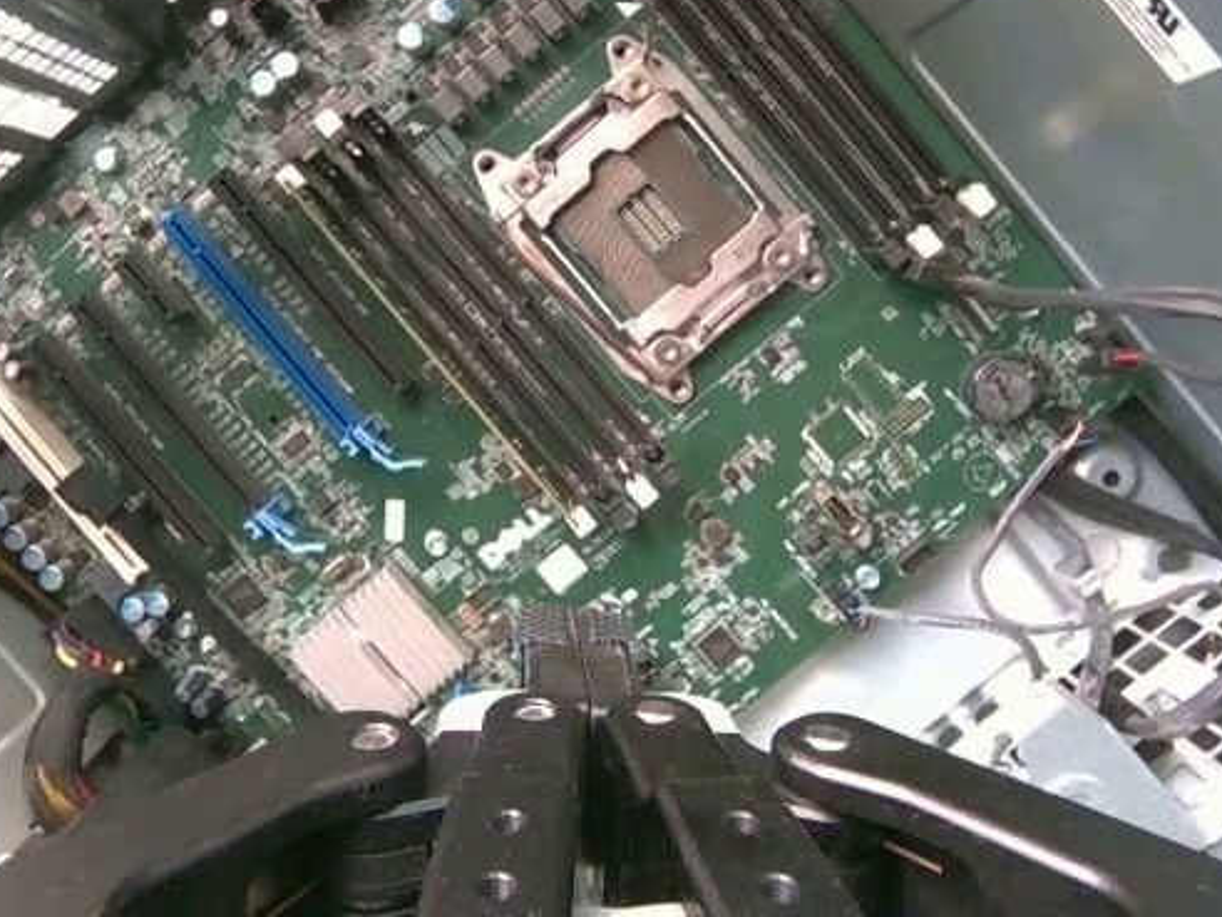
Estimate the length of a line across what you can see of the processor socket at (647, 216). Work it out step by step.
Physical size ~ 8.3 cm
Opposite edges: (565, 120), (736, 320)
Size in the image = sqrt((736 - 565)**2 + (320 - 120)**2) = 263 px
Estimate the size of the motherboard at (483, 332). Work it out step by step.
Physical size ~ 30.7 cm
Opposite edges: (127, 622), (863, 26)
Size in the image = sqrt((863 - 127)**2 + (622 - 26)**2) = 947 px
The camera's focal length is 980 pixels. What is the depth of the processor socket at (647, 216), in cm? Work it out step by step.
Distance from the camera = focal length * physical size / size in the image = 980 * 8.3 / 263 = 30.9 cm
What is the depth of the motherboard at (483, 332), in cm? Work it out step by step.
Distance from the camera = focal length * physical size / size in the image = 980 * 30.7 / 947 = 31.8 cm
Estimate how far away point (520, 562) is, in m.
0.322
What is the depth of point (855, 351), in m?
0.316
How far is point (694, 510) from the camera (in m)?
0.319
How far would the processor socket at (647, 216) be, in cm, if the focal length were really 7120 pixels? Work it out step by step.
Distance from the camera = focal length * physical size / size in the image = 7120 * 8.3 / 263 = 224.7 cm
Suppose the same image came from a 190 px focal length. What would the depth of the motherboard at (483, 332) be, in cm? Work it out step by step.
Distance from the camera = focal length * physical size / size in the image = 190 * 30.7 / 947 = 6.2 cm
